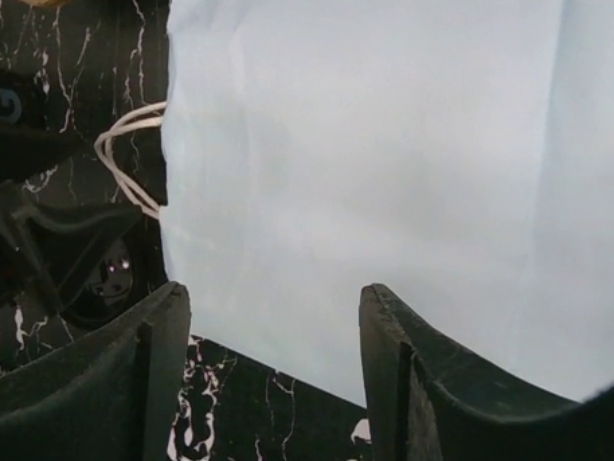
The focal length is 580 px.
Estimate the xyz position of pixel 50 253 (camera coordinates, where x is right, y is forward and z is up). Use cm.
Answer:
(-13.4, 30.2, -1.2)

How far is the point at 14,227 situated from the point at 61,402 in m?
0.225

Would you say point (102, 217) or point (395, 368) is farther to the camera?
point (102, 217)

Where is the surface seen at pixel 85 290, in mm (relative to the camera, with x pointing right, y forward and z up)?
(-168, 439, -46)

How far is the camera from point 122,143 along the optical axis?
42.5 cm

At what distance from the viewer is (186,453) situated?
17.17 inches

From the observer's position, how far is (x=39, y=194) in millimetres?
464

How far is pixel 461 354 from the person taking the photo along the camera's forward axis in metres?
0.100

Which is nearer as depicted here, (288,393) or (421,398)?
(421,398)

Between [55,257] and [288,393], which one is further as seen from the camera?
[288,393]

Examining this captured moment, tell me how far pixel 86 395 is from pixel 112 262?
14.55 inches

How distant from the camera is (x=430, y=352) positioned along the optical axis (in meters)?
0.096

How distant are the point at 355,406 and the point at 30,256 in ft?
0.708

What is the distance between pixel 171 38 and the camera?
1.269 feet

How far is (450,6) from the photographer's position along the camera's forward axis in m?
0.318

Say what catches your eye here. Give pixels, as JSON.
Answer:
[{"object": "bag", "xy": [429, 152]}]

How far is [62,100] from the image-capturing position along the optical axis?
443 mm

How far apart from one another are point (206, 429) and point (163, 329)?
13.07 inches
